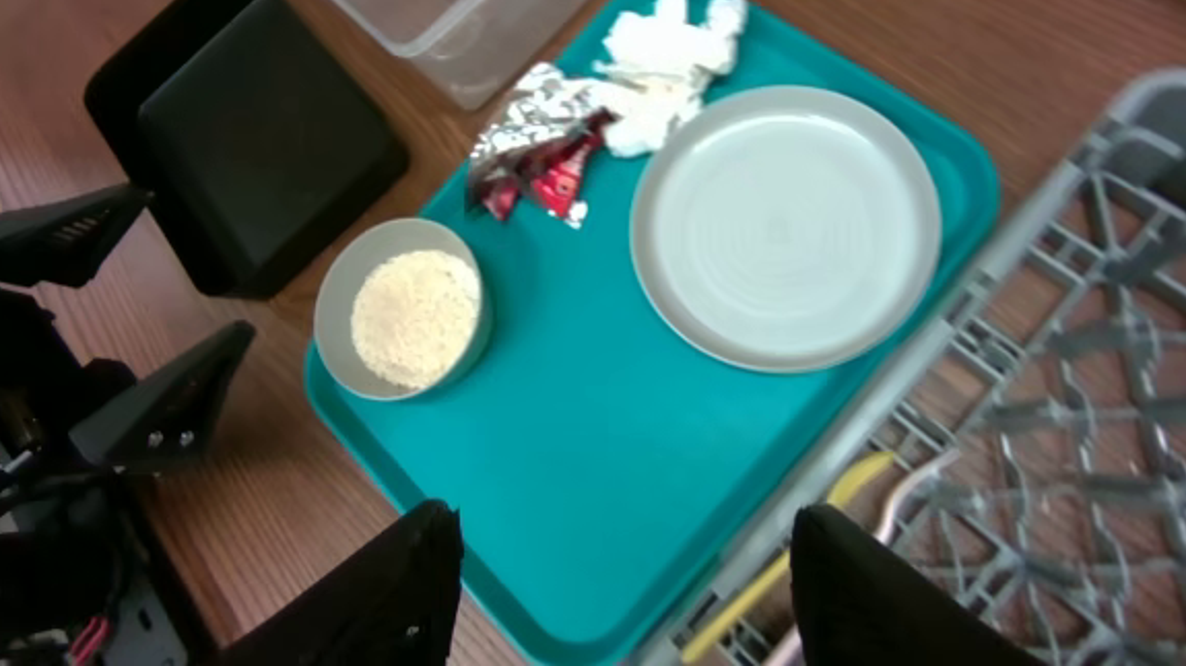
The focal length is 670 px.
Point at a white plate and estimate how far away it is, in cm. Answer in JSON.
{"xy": [786, 209], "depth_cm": 43.2}
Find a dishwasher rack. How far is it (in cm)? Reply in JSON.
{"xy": [1094, 365], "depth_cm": 36.4}
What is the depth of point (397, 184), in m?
0.515
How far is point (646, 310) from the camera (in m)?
0.440
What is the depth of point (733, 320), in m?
0.423
